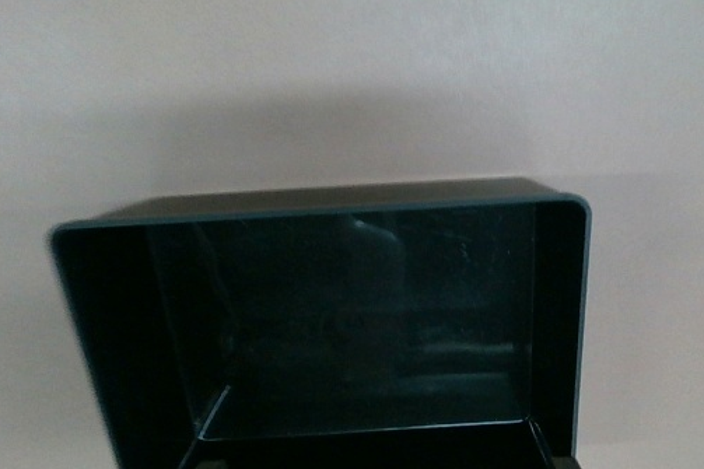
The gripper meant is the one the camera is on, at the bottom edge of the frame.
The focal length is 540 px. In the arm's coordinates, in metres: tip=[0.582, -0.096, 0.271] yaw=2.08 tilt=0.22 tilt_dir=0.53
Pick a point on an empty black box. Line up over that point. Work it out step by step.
Empty black box: pixel (561, 324)
Going straight down, the gripper lands at: (404, 232)
Error right in the picture ≈ 0.108 m
Error up in the picture ≈ -0.049 m
Picture right, in the arm's axes = (cos(yaw), sin(yaw)) = (cos(2.08), sin(2.08)) = (-0.487, 0.873)
Picture up, in the arm's axes = (-sin(yaw), cos(yaw)) = (-0.873, -0.487)
Move = error right × picture right + error up × picture up = 0.108 × (-0.487, 0.873) + (-0.049) × (-0.873, -0.487) = (-0.010, 0.118) m
Goal = tip + move = (0.582, -0.096) + (-0.010, 0.118) = (0.572, 0.022) m
Length of the move = √((-0.010)² + 0.118²) = 0.118 m
Lined up before the move (within 0.02 m)? 0.118 ≥ 0.02, so no
